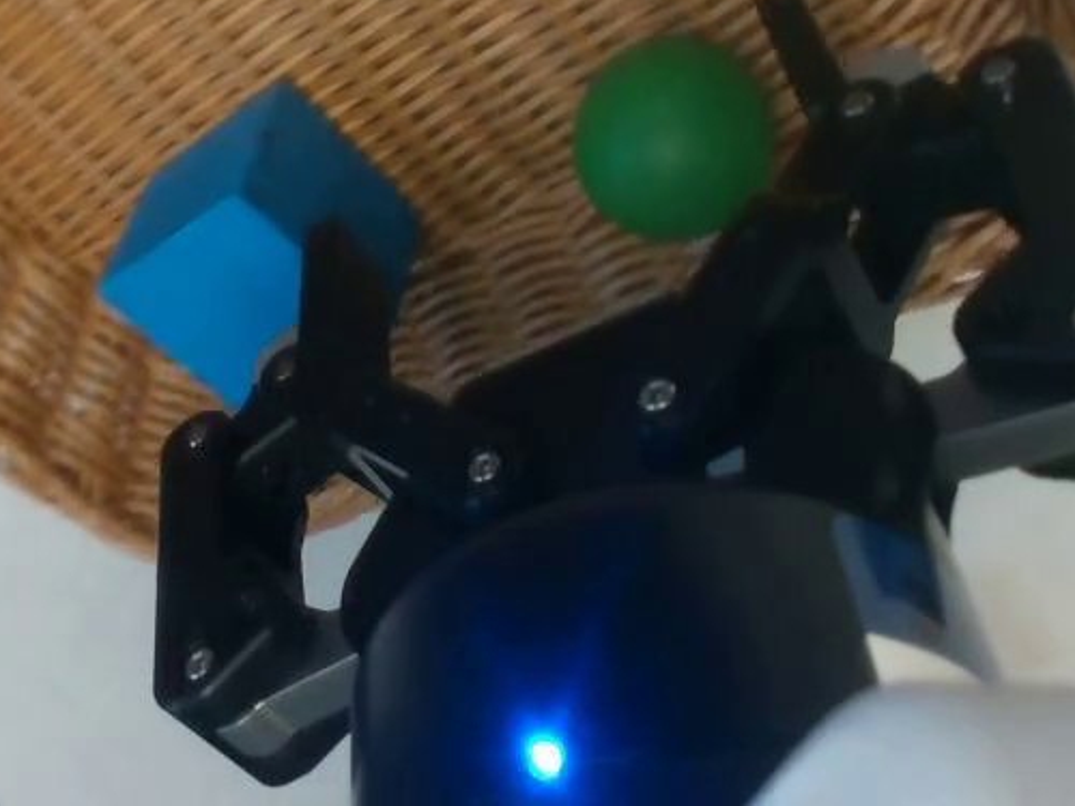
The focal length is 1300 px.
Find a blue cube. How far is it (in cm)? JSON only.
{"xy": [203, 274], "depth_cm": 29.1}
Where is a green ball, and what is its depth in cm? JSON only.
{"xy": [676, 119], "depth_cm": 26.4}
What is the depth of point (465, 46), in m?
0.304
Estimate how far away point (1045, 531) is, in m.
0.382
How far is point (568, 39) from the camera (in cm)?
30.0
